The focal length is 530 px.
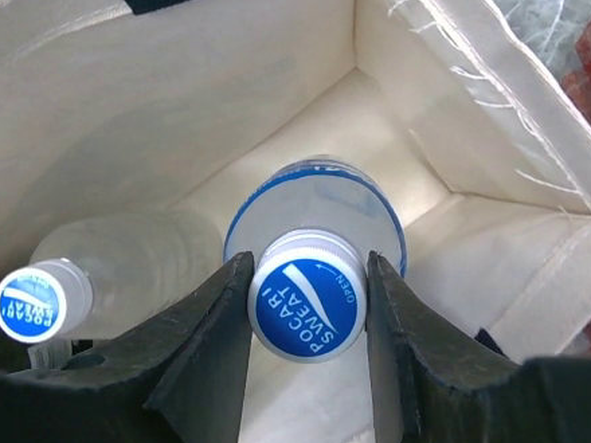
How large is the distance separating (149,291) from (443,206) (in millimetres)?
220

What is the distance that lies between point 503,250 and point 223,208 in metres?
0.255

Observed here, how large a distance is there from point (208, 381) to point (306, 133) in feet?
1.063

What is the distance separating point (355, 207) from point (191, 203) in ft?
0.865

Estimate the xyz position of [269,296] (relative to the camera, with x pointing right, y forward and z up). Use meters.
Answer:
(-0.006, 0.130, -0.018)

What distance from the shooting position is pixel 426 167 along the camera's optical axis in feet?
1.302

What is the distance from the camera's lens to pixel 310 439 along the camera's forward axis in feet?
0.642

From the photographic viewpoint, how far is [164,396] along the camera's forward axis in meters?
0.071

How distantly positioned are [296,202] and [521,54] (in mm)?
81

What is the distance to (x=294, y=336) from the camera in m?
0.131

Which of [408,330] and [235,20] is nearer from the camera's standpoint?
[408,330]

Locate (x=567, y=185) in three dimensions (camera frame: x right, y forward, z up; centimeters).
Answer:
(9.2, 17.2, 1.2)

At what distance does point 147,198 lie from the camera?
375mm

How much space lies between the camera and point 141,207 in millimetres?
383

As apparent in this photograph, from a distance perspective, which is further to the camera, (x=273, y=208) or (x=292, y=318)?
(x=273, y=208)

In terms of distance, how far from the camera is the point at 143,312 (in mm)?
268

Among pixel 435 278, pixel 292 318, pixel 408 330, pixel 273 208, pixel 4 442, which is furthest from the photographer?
pixel 435 278

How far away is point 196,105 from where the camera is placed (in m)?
0.275

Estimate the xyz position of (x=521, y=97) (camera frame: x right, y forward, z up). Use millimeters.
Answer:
(72, 162, 40)

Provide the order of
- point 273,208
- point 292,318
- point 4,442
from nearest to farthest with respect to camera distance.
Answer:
point 4,442, point 292,318, point 273,208

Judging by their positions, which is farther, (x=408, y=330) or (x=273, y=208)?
(x=273, y=208)

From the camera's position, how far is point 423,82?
25.1cm

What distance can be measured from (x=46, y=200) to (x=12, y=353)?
0.080 m
